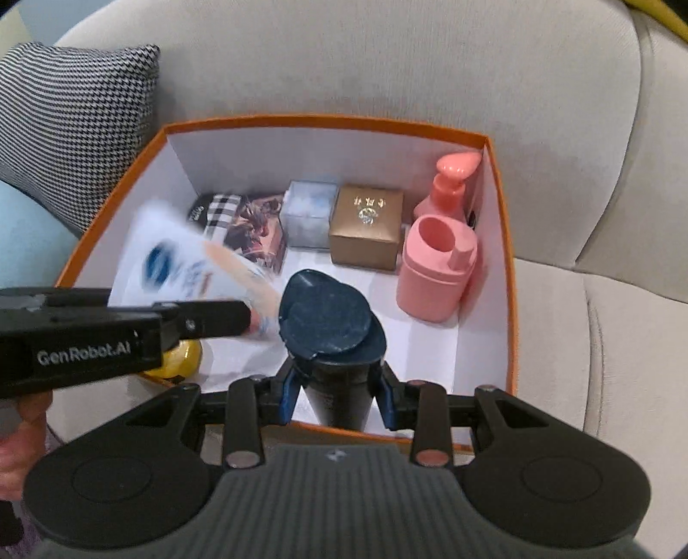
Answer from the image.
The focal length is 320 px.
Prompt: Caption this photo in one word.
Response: Sorting

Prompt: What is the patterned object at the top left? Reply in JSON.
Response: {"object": "cushion"}

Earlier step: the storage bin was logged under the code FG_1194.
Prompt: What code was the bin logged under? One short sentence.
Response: The bin was logged under the code FG_1194.

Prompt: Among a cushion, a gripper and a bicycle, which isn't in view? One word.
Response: Bicycle

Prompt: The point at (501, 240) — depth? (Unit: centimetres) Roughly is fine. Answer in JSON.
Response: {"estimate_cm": 18}

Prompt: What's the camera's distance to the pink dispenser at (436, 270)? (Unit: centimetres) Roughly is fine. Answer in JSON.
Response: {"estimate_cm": 21}

